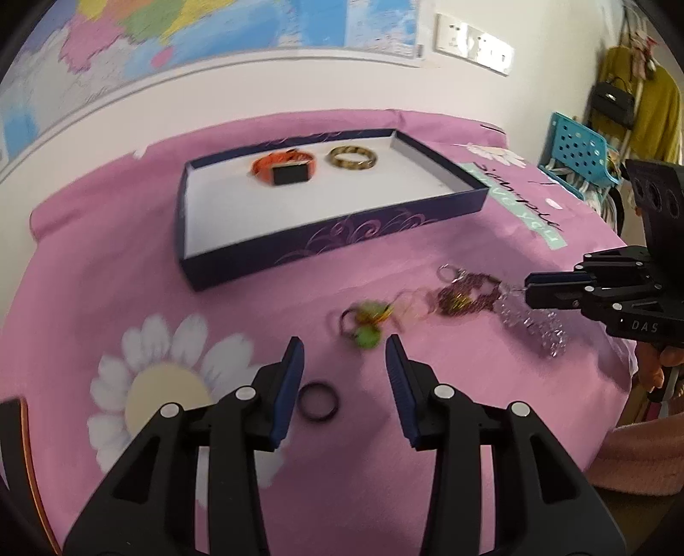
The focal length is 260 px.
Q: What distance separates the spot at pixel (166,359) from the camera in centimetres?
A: 12.9 cm.
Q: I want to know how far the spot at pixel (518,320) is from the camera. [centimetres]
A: Around 16.6 cm.
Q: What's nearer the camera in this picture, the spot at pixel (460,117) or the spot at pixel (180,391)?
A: the spot at pixel (180,391)
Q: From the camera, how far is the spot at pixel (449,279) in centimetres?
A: Roughly 19.1 cm from the viewpoint.
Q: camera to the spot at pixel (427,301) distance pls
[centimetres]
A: Looks like 17.5 cm.
